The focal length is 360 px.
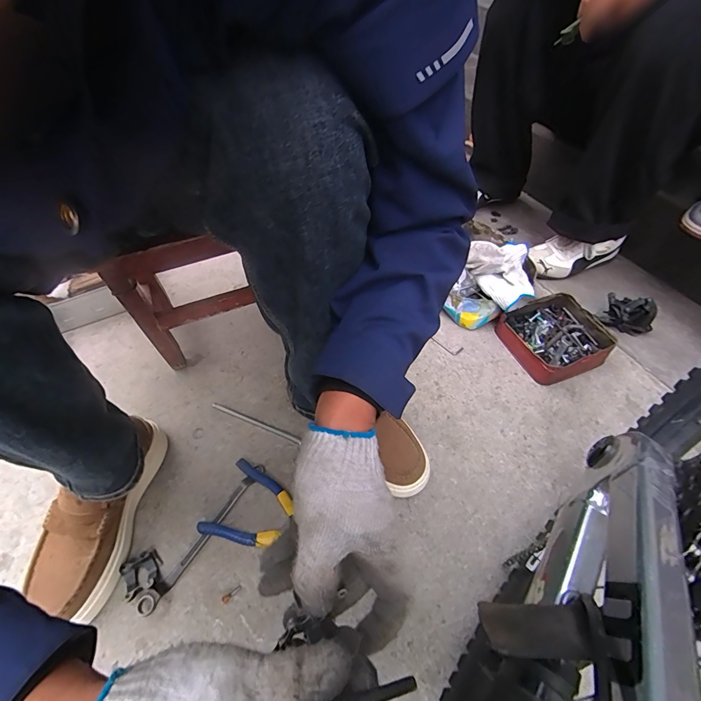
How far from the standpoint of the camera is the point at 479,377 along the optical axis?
67.3 cm

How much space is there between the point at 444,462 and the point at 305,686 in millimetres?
417

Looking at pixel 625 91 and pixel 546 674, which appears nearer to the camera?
pixel 546 674

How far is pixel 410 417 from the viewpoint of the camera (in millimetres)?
623

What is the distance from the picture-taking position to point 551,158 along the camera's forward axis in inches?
37.87

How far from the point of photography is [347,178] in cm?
23.9

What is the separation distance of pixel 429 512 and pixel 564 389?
33.4 centimetres

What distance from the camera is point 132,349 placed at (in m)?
0.728

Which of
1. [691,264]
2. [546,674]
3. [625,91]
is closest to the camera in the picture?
[546,674]

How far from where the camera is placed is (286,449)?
0.595 metres

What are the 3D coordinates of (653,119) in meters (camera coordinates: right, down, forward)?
(0.498, -0.380, 0.596)

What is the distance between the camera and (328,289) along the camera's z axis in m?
0.315

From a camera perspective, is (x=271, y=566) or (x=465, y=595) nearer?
(x=271, y=566)

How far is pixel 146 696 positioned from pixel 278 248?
0.272m

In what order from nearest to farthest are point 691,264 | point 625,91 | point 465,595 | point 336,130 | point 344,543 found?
point 336,130 → point 344,543 → point 465,595 → point 625,91 → point 691,264

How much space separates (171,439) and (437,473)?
1.443 ft

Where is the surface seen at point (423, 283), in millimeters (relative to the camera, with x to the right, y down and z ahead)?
(62, -58, 310)

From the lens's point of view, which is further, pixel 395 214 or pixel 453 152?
pixel 395 214

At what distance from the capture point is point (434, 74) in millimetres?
205

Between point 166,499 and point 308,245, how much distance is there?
1.605 ft

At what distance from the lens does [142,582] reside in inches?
19.08

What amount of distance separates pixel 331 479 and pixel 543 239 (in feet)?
2.983

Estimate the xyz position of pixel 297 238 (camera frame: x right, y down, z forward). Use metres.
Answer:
(-0.038, -0.080, 0.259)
